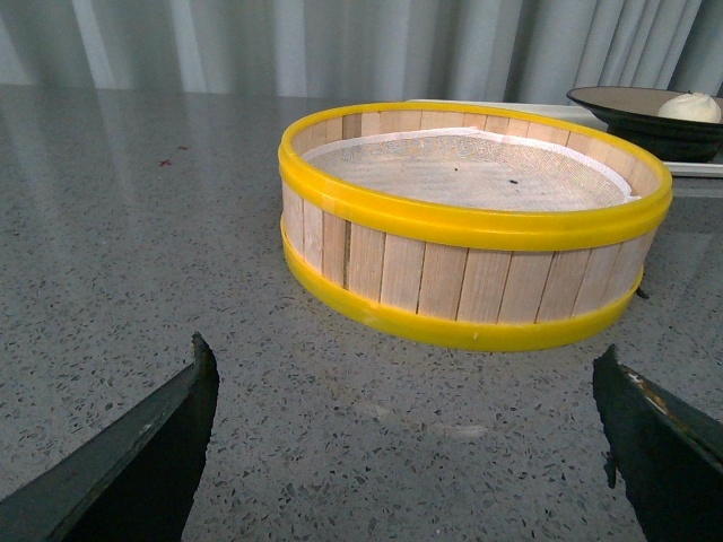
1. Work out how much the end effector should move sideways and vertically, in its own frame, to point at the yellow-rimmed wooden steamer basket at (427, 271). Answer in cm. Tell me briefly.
Go 1.9 cm to the right and 2.3 cm down.
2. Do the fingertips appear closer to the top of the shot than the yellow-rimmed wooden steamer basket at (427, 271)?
No.
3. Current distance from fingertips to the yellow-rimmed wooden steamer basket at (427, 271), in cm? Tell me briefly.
I estimate 9.3 cm.
